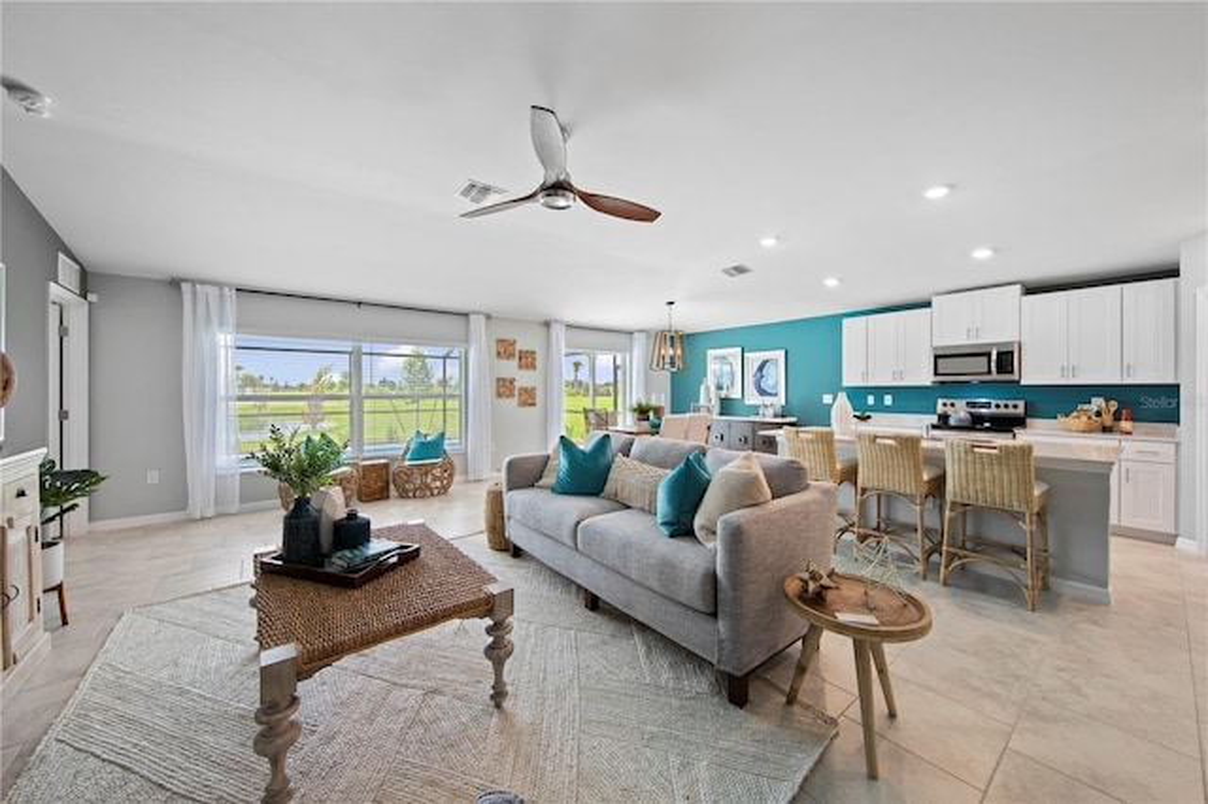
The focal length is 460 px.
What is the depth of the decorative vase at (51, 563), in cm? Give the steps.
Endpoints: (52, 540), (53, 588)
Physical span ≈ 25.2 cm
Apparent span = sqrt((53 - 52)^2 + (588 - 540)^2) = 48 px
Depth = focal length * physical span / apparent span = 460 * 25.2 / 48 = 241.5 cm
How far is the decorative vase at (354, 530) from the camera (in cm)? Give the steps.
Endpoints: (351, 509), (351, 550)
Physical span ≈ 17.8 cm
Apparent span = 550 - 509 = 41 px
Depth = focal length * physical span / apparent span = 460 * 17.8 / 41 = 199.7 cm
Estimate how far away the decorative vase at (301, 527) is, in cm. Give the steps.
Endpoints: (305, 496), (301, 565)
Physical span ≈ 28.4 cm
Apparent span = sqrt((305 - 301)^2 + (565 - 496)^2) = 69 px
Depth = focal length * physical span / apparent span = 460 * 28.4 / 69 = 189.3 cm
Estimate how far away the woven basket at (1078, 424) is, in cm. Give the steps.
Endpoints: (1056, 422), (1099, 424)
Physical span ≈ 40.0 cm
Apparent span = sqrt((1099 - 1056)^2 + (424 - 422)^2) = 43 px
Depth = focal length * physical span / apparent span = 460 * 40.0 / 43 = 427.9 cm
